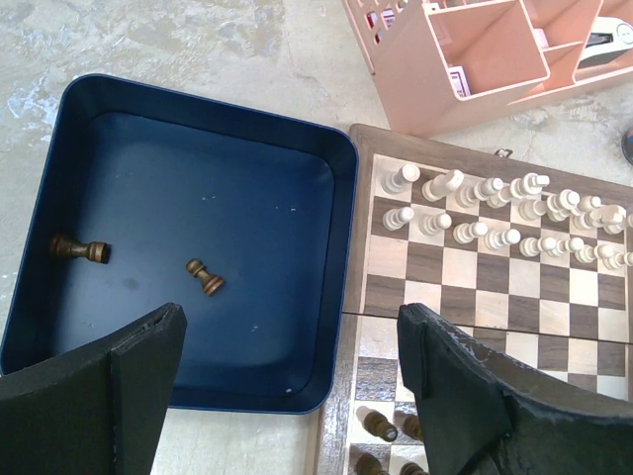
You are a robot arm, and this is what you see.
<question>Along the viewing direction, how far away is the surface at <87, 334>? Report lengths in mm. Roughly is fine.</question>
<answer>Roughly 275 mm.</answer>
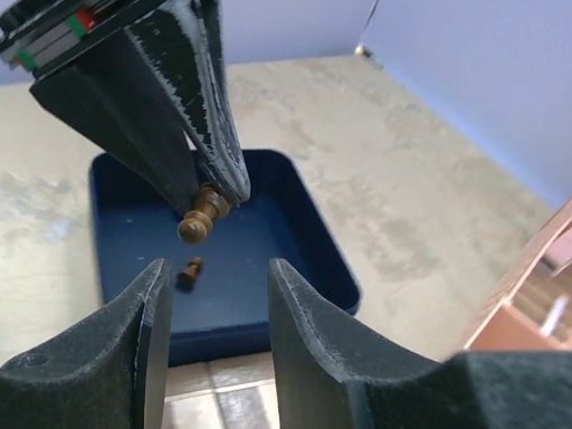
<question>Along the viewing direction, how far away is the surface at <512, 180>? Report lengths in mm. Roughly is fine.</question>
<answer>Roughly 657 mm.</answer>
